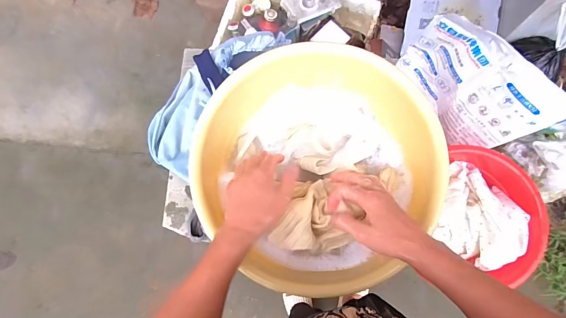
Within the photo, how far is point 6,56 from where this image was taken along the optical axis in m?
1.678

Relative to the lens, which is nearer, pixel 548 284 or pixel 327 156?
pixel 327 156

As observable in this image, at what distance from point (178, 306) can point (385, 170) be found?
38.1cm

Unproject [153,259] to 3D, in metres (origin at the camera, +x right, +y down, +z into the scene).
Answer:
(-0.565, 0.441, 1.486)

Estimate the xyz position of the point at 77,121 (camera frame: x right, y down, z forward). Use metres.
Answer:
(-0.937, -0.169, 1.555)

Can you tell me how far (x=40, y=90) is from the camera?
159.3 centimetres

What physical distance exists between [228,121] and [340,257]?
290 mm

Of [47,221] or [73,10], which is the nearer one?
[47,221]

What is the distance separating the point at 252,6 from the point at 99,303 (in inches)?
54.92

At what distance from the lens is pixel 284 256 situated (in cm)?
54.6

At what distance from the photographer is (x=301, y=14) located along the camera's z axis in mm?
1251

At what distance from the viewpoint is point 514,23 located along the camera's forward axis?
133.8cm

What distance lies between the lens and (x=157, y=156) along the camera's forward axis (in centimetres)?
103.7

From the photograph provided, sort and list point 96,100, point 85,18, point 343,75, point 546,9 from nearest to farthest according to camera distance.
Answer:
point 343,75
point 546,9
point 96,100
point 85,18

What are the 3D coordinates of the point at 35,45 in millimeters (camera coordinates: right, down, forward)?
(-1217, -560, 1678)

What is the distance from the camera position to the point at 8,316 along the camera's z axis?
1.349 meters

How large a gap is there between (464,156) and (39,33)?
6.624 ft

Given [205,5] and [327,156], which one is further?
[205,5]

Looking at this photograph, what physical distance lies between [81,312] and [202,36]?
4.442 ft

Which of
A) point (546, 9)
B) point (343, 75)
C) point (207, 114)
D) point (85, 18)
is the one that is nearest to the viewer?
point (207, 114)

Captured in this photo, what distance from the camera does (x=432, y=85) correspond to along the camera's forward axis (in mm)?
901

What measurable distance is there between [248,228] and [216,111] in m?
0.204

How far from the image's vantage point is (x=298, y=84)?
2.132ft
